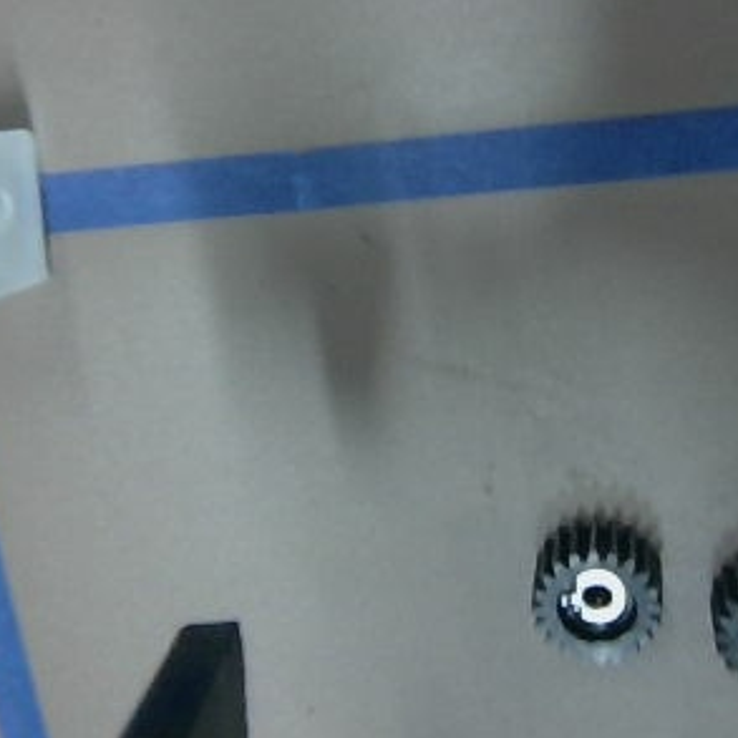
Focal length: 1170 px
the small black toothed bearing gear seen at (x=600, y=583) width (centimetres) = 2.3
